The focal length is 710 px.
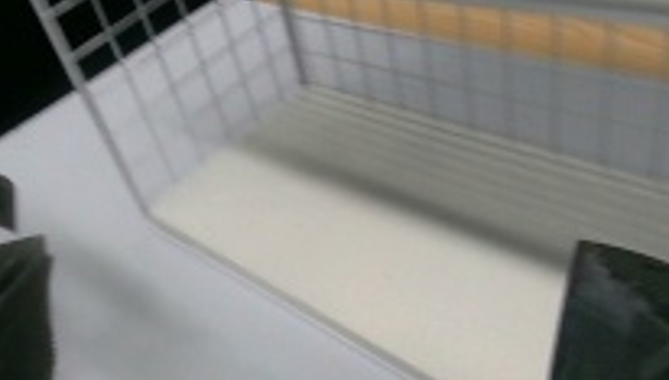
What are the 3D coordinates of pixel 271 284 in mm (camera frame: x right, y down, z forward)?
(-33, 49, 366)

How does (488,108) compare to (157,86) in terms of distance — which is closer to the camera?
(488,108)

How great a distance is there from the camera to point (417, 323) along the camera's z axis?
0.33 metres

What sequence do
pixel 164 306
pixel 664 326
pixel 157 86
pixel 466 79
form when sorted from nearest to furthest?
pixel 664 326 → pixel 164 306 → pixel 466 79 → pixel 157 86

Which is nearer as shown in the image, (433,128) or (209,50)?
(433,128)

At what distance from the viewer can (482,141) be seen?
0.42 meters

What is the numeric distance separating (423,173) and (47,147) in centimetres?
32.2

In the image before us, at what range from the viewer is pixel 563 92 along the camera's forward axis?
0.46m

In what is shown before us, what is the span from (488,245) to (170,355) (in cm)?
17.0

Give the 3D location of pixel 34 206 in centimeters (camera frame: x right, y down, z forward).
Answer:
(-21.9, 1.1, 49.3)

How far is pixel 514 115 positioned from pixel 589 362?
14.47 inches

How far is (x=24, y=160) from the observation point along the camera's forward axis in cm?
54.7

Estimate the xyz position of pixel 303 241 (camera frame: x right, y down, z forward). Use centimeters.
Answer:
(-1.7, 2.8, 38.4)

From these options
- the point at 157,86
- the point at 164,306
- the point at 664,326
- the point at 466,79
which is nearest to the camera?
the point at 664,326

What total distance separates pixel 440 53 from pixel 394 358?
0.27 m

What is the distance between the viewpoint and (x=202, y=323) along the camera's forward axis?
1.216 ft

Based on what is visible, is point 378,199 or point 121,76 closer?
point 378,199

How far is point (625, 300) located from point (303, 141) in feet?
1.24

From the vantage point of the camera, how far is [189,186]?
0.45m

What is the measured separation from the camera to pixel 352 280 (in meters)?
0.35

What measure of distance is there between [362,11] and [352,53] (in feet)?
0.24

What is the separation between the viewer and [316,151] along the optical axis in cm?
44.7

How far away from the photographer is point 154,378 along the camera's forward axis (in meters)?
0.35
